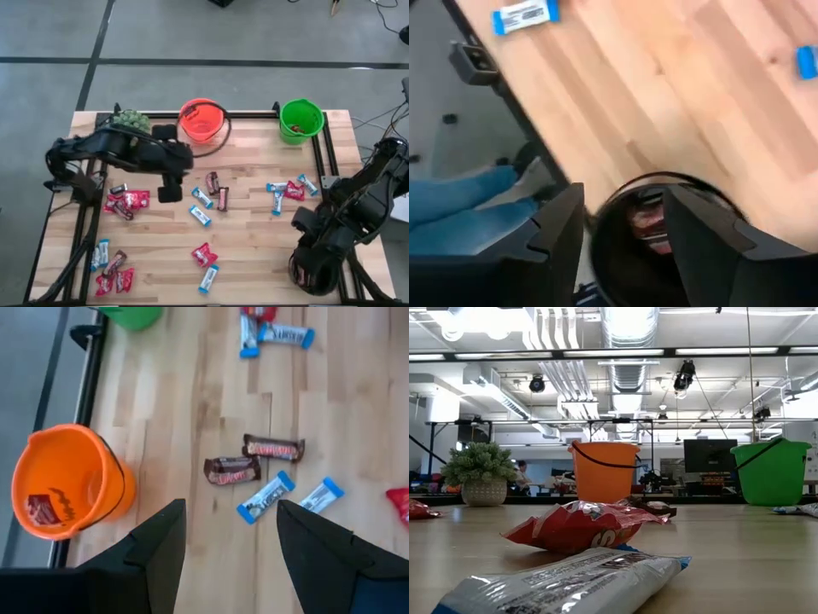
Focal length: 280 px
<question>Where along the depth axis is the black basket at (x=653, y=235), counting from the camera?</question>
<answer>around 0.330 m</answer>
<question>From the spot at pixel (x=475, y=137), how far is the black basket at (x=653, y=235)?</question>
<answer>around 1.479 m</answer>
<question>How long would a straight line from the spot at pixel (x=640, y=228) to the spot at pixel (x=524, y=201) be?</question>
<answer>around 1.082 m</answer>
